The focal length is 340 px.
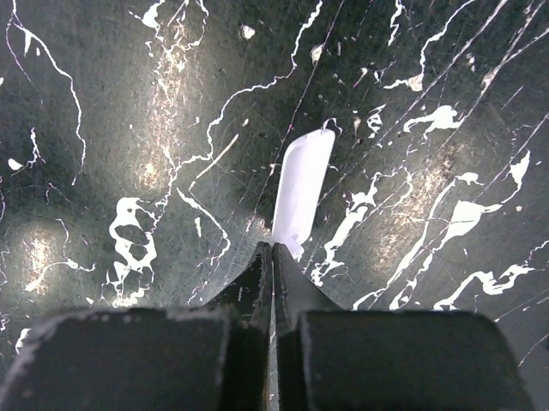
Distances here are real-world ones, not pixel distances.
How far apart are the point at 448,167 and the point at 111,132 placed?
0.480 ft

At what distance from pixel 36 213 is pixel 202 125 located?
10.1cm

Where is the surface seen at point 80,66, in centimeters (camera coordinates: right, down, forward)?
(-8.0, -5.8, 13.5)

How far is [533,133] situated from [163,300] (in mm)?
194

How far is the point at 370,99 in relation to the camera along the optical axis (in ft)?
0.43

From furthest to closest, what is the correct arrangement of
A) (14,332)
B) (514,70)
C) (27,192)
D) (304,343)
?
(14,332)
(27,192)
(514,70)
(304,343)

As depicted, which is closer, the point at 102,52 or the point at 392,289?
the point at 102,52

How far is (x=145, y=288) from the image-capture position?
18.5 cm

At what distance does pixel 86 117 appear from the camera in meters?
0.14

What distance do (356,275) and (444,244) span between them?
0.145ft

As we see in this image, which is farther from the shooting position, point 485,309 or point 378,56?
point 485,309

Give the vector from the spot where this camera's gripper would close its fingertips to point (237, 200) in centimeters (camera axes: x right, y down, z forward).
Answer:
(-1.7, -2.3, 0.7)

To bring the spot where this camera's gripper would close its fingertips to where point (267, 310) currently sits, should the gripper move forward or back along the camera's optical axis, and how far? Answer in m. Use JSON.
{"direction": "back", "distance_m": 0.068}

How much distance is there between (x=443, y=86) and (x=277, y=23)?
0.07 meters

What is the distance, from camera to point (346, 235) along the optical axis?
6.29 inches

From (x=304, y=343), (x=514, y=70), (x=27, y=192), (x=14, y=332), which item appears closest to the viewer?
(x=304, y=343)

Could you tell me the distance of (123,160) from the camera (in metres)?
0.15

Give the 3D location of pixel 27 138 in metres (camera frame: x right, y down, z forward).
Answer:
(-0.113, -0.032, 0.150)

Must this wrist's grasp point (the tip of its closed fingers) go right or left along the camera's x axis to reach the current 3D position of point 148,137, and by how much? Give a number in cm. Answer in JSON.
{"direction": "left", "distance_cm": 5.4}

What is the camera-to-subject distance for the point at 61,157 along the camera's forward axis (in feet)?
0.50

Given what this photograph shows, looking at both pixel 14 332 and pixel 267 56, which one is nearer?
pixel 267 56

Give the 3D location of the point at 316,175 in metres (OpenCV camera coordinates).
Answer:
(0.017, -0.015, 0.146)

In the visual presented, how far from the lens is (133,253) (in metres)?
0.17

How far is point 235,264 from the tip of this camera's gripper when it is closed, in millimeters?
32

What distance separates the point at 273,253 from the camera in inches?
5.20

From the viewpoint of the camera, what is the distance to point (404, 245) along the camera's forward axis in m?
0.16

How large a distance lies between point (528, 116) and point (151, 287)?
19.3cm
